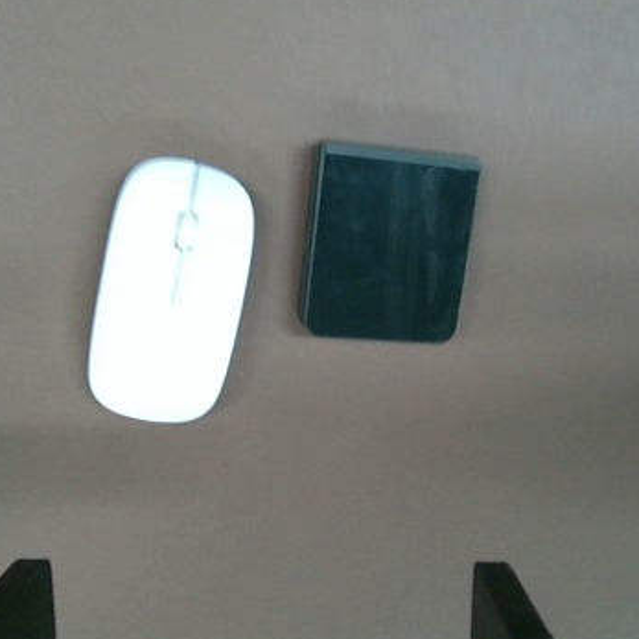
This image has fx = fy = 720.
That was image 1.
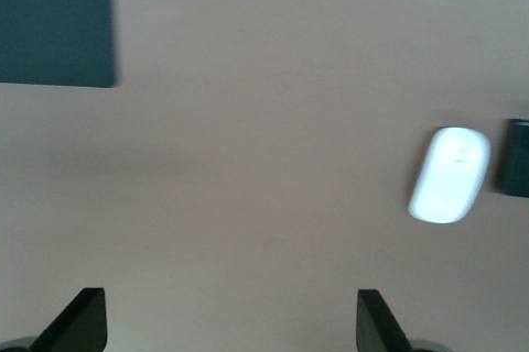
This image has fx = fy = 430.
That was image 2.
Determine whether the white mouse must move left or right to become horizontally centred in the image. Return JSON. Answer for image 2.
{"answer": "left"}
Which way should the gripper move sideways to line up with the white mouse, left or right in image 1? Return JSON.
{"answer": "left"}
